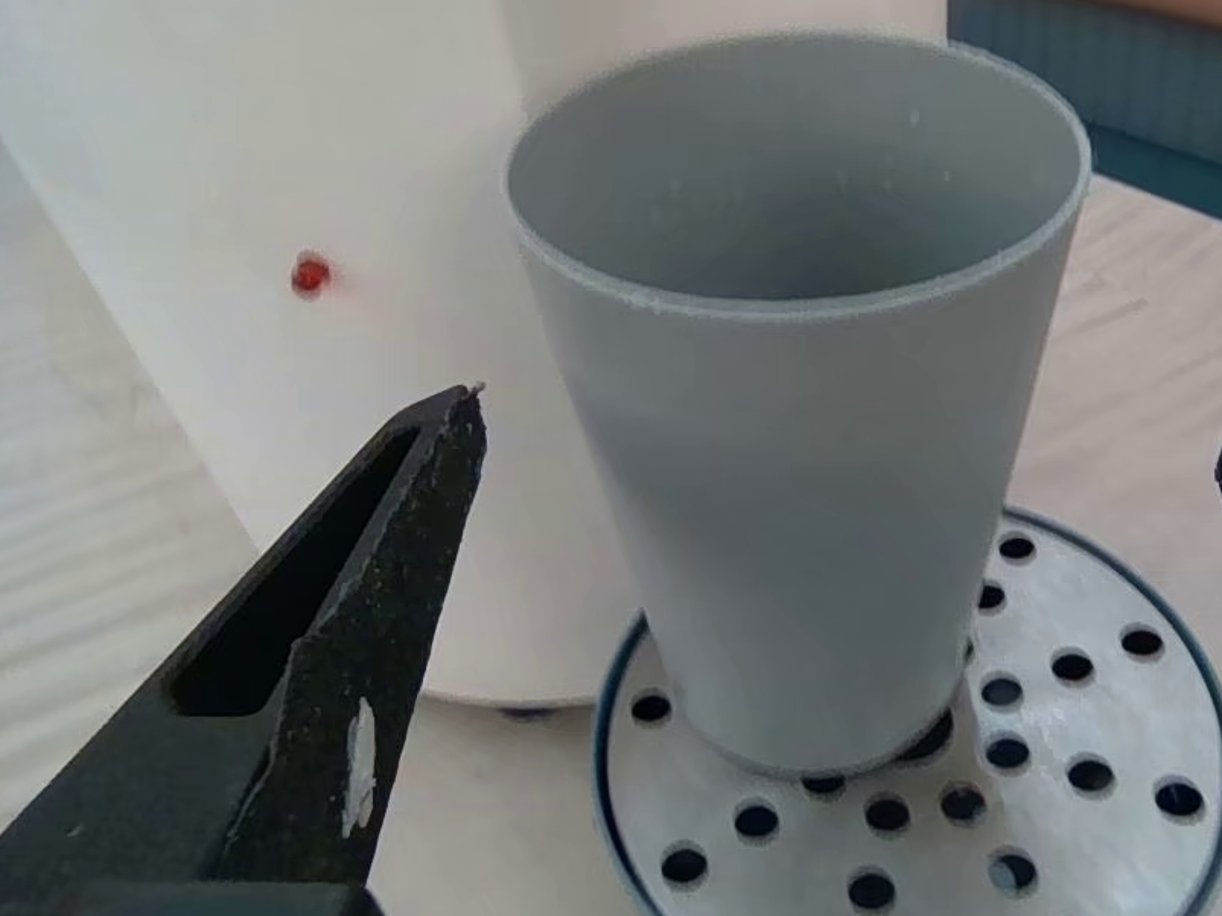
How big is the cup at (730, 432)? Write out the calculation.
Physical span ≈ 11.1 cm
Edge pixels: (669, 671), (833, 33)
Span in pixels = √((833 − 669)² + (671 − 33)²) = 659 px
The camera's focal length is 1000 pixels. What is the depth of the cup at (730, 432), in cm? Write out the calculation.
Depth = focal length × physical span / span in pixels = 1000 × 11.1 / 659 = 16.8 cm
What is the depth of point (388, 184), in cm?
16.3
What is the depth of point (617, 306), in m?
0.11
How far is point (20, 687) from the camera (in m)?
0.29
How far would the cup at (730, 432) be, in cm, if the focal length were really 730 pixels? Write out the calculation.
Depth = focal length × physical span / span in pixels = 730 × 11.1 / 659 = 12.3 cm
